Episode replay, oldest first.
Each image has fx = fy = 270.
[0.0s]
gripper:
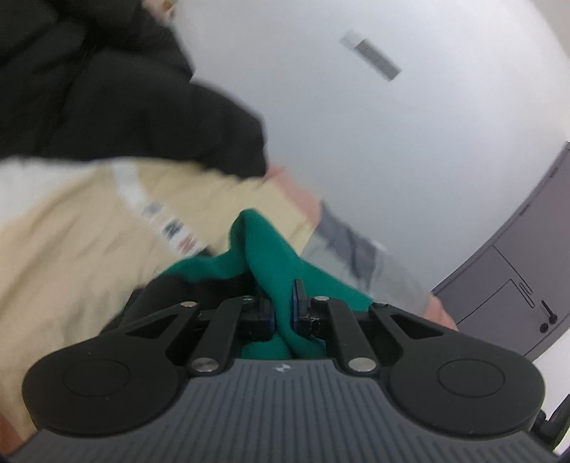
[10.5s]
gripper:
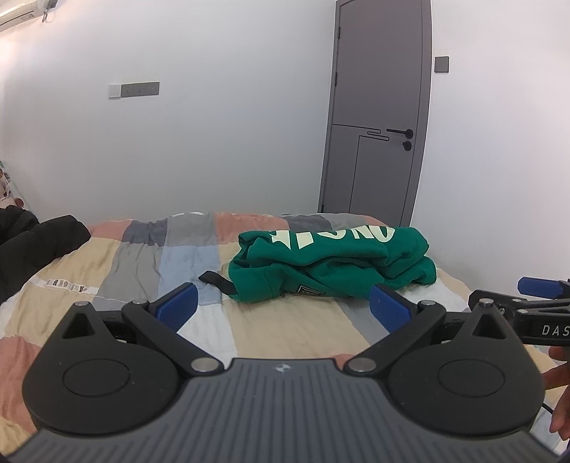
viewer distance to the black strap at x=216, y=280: 59.3 centimeters
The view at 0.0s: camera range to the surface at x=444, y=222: 140.8 centimeters
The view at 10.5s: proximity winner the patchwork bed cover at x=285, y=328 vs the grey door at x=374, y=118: the patchwork bed cover
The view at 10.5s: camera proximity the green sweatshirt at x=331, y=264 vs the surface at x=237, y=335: the surface at x=237, y=335
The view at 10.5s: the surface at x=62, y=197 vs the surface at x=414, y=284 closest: the surface at x=414, y=284
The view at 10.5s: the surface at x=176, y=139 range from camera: 154.4 centimeters
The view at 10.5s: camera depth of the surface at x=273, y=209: 198.6 centimeters
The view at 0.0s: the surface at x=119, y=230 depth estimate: 19.6 centimeters
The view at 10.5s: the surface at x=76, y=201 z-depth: 136.9 centimeters
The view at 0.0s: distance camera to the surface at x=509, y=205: 126.5 centimeters
